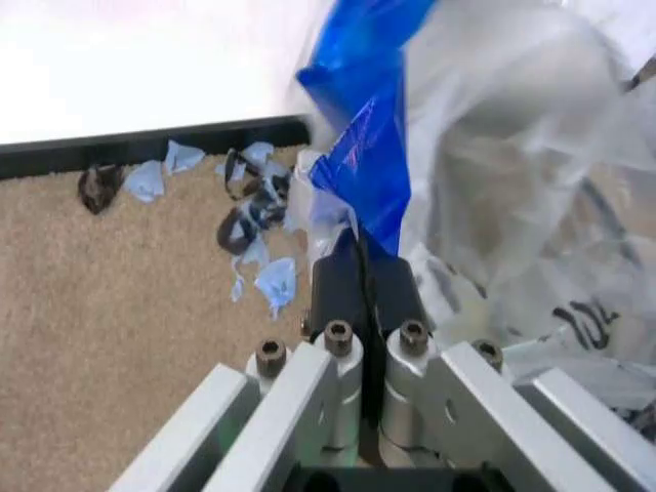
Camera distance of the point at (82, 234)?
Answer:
About 19.1 inches.
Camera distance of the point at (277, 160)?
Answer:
About 21.8 inches.
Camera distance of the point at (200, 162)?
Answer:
About 21.3 inches.
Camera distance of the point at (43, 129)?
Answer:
About 18.0 inches.
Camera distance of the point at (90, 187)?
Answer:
About 19.9 inches.
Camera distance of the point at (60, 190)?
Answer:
About 19.7 inches.
